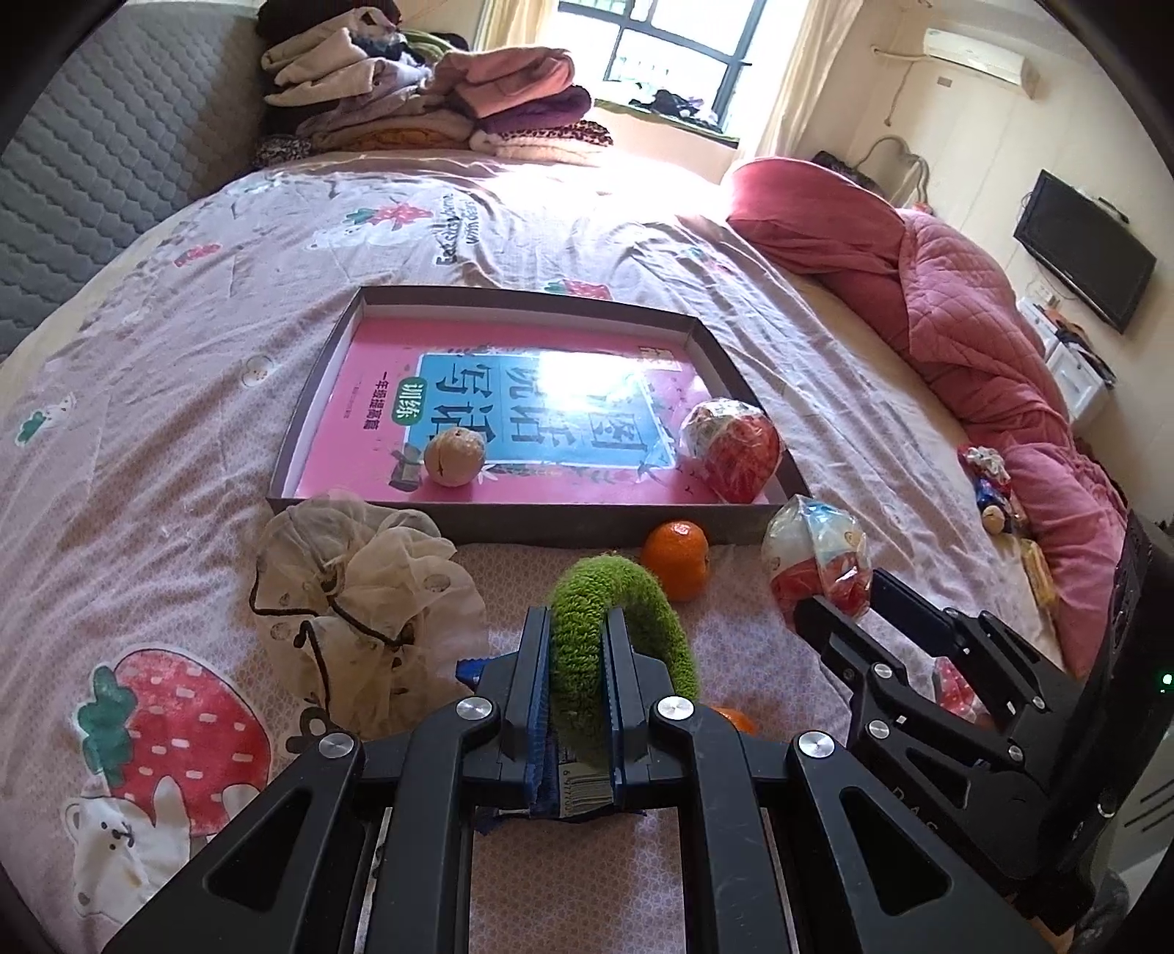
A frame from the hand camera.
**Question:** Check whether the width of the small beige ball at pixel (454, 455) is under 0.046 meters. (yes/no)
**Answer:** Yes

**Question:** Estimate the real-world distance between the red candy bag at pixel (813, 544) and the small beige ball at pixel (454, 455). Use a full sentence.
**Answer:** A straight line from the red candy bag at pixel (813, 544) to the small beige ball at pixel (454, 455) would be 0.171 meters long.

